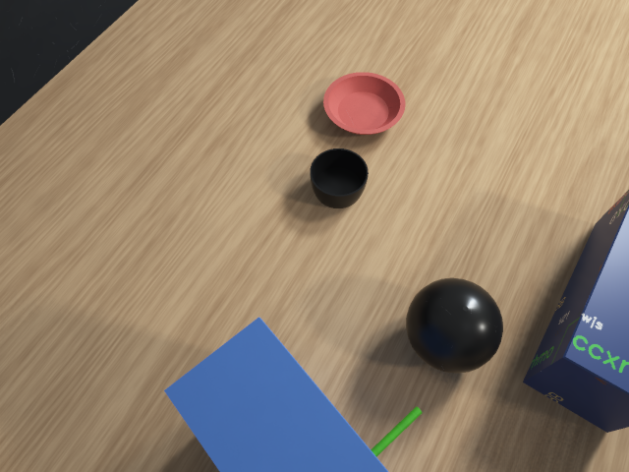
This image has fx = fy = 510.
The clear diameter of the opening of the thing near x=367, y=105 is 5.8 centimeters.
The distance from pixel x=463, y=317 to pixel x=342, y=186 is 14.7 centimeters.
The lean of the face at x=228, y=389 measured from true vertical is 90°.
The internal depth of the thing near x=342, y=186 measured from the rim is 1.9 centimeters.
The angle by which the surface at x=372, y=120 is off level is 0°.
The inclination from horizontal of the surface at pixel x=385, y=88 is 52°.
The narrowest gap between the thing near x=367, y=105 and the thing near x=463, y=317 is 13.6 centimeters.
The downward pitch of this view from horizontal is 62°.
